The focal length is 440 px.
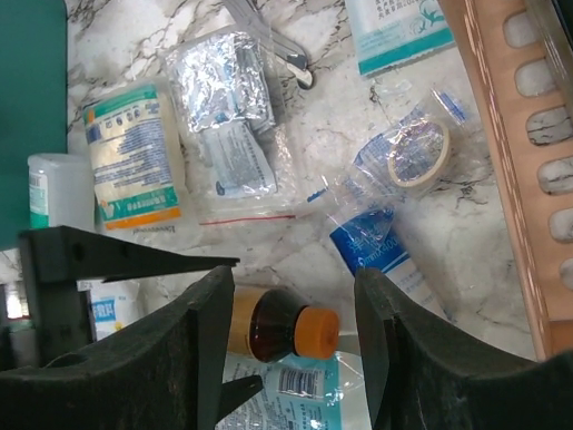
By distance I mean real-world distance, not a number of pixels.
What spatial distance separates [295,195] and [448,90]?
0.11 metres

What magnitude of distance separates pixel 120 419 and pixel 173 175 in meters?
0.25

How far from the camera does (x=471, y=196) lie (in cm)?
22.1

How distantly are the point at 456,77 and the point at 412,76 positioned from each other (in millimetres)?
23

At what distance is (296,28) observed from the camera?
256mm

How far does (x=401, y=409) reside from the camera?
81mm

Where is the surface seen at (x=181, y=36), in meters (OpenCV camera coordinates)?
(-0.070, -0.120, 0.299)

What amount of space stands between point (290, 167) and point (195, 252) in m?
0.10

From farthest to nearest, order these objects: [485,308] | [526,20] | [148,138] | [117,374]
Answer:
1. [148,138]
2. [485,308]
3. [526,20]
4. [117,374]

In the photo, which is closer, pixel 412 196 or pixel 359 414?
pixel 412 196

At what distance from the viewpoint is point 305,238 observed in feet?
0.90

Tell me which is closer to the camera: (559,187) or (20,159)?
(559,187)

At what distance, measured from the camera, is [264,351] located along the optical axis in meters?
0.25

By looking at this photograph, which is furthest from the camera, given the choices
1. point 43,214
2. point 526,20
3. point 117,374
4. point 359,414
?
point 43,214

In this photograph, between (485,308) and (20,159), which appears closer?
(485,308)

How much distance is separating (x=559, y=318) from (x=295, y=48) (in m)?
0.20

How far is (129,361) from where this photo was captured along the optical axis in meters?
0.07

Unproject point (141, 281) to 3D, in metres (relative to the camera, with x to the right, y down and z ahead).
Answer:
(-0.114, 0.052, 0.353)

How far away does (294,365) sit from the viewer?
27.3 cm

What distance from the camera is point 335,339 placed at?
251 mm

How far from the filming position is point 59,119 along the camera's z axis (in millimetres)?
362

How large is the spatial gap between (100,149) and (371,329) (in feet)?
0.88

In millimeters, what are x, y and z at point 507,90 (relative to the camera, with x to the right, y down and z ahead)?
(106, -59, 203)
